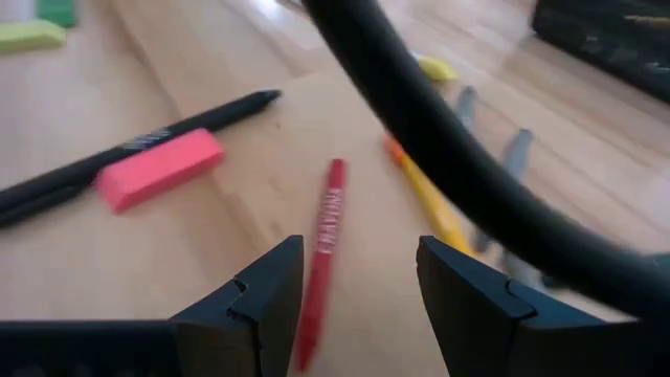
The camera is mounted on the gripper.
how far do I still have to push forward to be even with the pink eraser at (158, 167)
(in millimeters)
40
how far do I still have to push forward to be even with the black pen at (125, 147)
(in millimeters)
47
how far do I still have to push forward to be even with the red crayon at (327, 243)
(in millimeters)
20
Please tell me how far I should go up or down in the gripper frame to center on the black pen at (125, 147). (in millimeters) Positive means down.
-22
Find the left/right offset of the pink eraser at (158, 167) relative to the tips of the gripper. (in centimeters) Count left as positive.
8.3
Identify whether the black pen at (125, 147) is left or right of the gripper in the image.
left
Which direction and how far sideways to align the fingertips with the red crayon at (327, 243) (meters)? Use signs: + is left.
0.013
